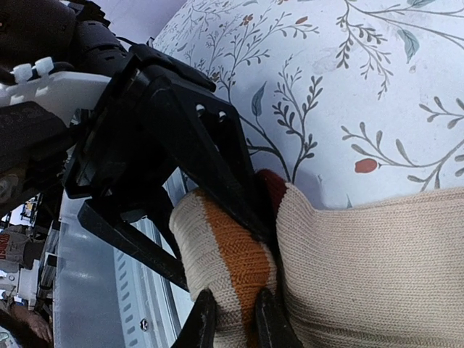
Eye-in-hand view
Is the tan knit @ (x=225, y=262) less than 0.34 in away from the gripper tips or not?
no
